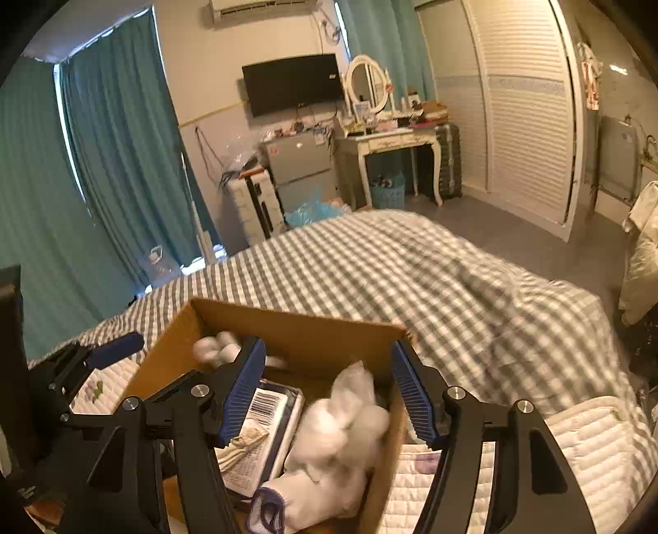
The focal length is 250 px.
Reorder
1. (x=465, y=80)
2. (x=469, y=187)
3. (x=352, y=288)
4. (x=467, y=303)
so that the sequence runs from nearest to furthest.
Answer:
1. (x=467, y=303)
2. (x=352, y=288)
3. (x=465, y=80)
4. (x=469, y=187)

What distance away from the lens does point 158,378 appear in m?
0.190

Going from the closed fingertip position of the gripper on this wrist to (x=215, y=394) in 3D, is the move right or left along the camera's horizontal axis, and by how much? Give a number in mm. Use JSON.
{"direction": "left", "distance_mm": 38}

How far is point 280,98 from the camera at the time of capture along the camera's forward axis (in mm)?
1485

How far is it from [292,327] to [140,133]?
2.056m

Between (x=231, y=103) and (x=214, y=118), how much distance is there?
0.549ft

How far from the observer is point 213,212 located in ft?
5.874

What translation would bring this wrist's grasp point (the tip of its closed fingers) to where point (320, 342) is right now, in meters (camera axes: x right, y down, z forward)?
(-0.007, 0.019, 0.079)

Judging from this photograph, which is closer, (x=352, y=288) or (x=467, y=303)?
(x=467, y=303)

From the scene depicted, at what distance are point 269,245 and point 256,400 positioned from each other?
1.135 ft

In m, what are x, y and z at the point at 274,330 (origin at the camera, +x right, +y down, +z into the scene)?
(-0.047, 0.048, 0.217)

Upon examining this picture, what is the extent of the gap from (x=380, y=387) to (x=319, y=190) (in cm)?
158.6

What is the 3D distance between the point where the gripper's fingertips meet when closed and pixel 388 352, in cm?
8.7

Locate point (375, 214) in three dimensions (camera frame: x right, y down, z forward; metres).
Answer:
(0.101, -0.132, 0.523)

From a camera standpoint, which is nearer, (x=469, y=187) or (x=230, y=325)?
(x=230, y=325)

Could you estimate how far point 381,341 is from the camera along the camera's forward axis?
7.52 inches

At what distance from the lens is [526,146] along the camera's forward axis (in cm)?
125.5

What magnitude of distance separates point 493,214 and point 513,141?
2.114 ft

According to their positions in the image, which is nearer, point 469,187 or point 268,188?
point 268,188

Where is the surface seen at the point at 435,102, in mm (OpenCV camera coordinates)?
(886, -1430, 1595)

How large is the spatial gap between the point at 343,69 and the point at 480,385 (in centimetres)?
218.1

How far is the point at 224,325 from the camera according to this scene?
23.5 centimetres

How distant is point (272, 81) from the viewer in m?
1.384

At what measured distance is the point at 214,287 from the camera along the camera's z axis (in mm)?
416

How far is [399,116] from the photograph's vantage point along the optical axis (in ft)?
5.429

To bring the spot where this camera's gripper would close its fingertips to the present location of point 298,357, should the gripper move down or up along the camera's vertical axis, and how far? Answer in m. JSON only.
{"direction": "down", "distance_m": 0.041}

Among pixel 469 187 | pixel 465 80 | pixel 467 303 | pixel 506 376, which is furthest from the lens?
pixel 469 187
